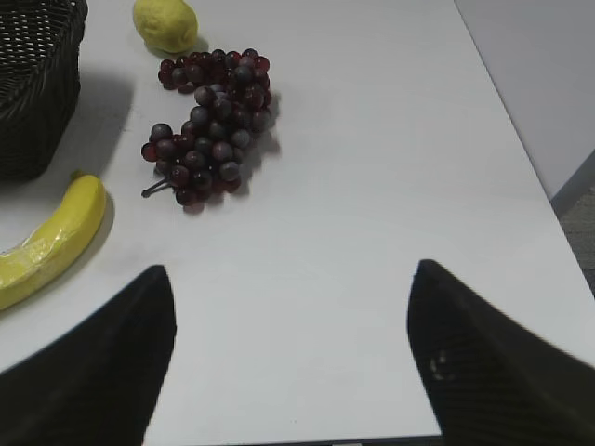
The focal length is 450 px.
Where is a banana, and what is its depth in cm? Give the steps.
Pixel: (42, 257)
Endpoints: (35, 231), (71, 263)
Size in pixels = √((71 - 35)² + (263 - 231)²) = 48 px
Real size ≈ 3.6 cm
Distance from the camera = focal length · real size / size in pixels = 450 · 3.6 / 48 = 33.8 cm
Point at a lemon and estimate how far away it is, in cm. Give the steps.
Pixel: (165, 23)
Endpoints: (135, 26), (197, 26)
Size in pixels = 197 - 135 = 62 px
Real size ≈ 6.5 cm
Distance from the camera = focal length · real size / size in pixels = 450 · 6.5 / 62 = 47.2 cm
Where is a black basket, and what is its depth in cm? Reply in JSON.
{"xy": [42, 32], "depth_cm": 45.3}
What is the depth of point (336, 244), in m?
0.38
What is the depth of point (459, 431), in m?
0.09
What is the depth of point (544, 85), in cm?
41.4
